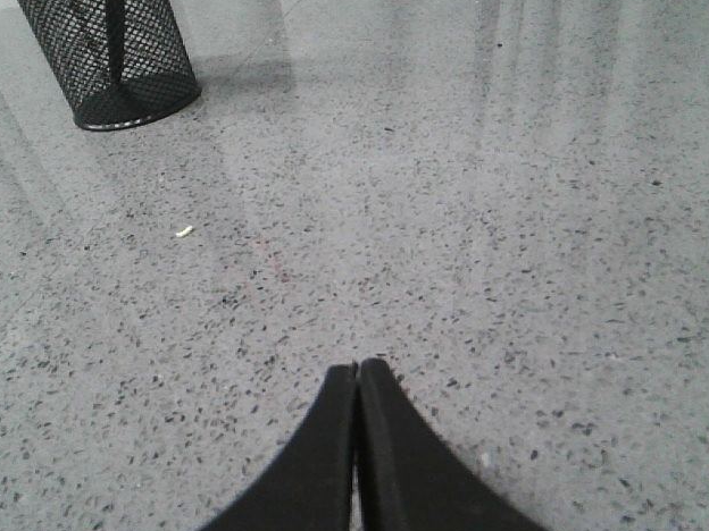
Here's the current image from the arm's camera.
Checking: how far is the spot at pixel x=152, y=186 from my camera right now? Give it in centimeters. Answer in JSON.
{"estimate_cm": 28.0}
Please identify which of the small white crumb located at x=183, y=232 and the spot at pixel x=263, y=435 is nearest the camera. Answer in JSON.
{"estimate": "spot at pixel x=263, y=435"}
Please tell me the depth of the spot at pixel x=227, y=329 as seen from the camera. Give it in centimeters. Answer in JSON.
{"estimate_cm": 19.3}
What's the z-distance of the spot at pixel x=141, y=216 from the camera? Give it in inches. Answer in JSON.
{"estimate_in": 10.2}
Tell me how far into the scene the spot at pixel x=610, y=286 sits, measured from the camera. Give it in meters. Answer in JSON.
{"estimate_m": 0.181}
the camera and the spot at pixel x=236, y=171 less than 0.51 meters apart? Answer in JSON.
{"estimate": true}
